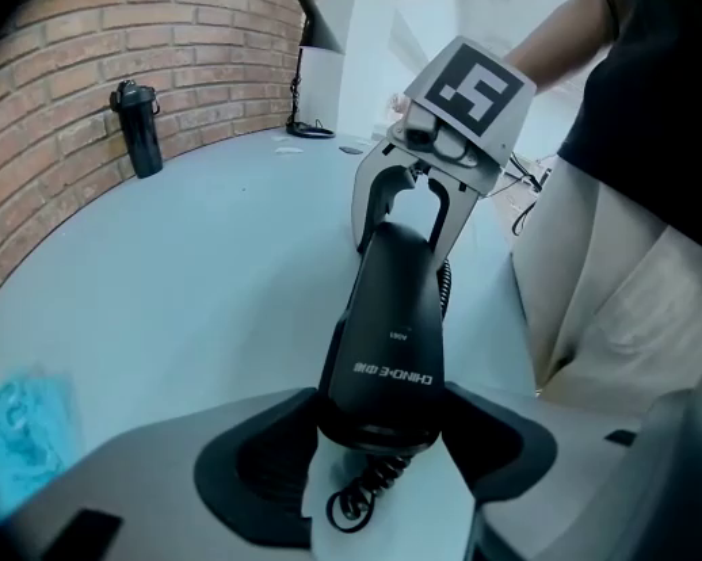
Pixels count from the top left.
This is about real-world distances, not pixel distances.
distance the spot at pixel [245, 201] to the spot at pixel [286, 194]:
6 cm.
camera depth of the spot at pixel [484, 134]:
11 cm.
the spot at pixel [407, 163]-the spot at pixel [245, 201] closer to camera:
The spot at pixel [407, 163].
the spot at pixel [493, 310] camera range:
18 cm.
